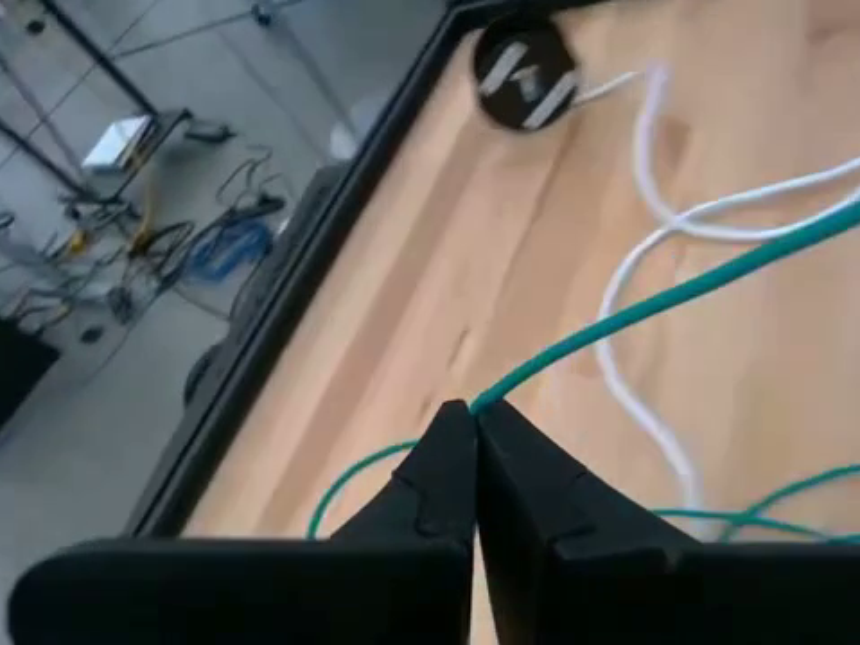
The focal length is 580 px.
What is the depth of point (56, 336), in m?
2.212
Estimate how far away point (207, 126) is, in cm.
252.3
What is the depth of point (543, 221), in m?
0.348
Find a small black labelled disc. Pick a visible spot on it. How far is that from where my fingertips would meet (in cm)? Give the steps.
Where the fingertips would meet: pixel (474, 430), depth: about 11.0 cm
Small black labelled disc: pixel (526, 74), depth: about 36.7 cm
Forward = object depth - fingertip depth = 36.7 - 11.0 = 25.7 cm
Right of the fingertips: about 5.7 cm
Down from the fingertips: about -18.0 cm
Distance = sqrt(forward^2 + right^2 + down^2) = sqrt(25.7^2 + 5.7^2 + (-18.0)^2) = 31.9 cm
